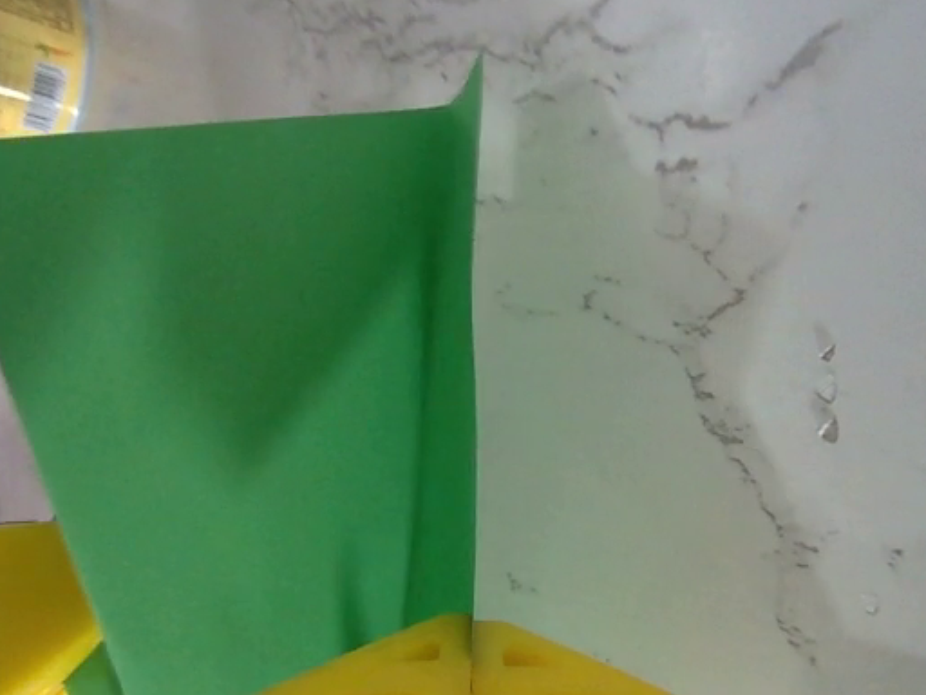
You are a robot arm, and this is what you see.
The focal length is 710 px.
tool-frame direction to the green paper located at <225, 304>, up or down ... up
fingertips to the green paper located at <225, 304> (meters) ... 0.062
